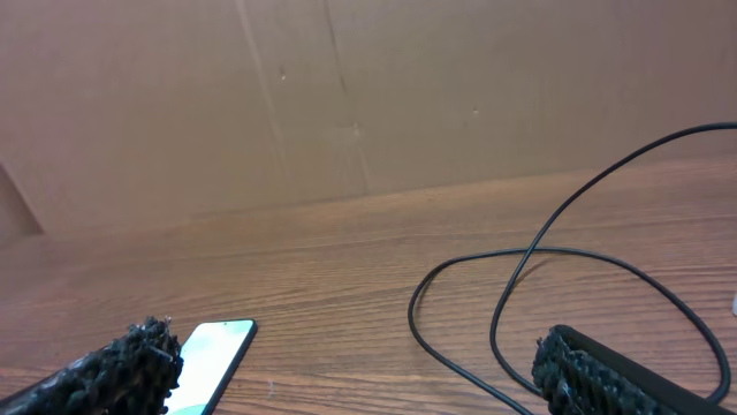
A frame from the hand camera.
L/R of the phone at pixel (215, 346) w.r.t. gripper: left
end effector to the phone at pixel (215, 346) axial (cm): 21.3
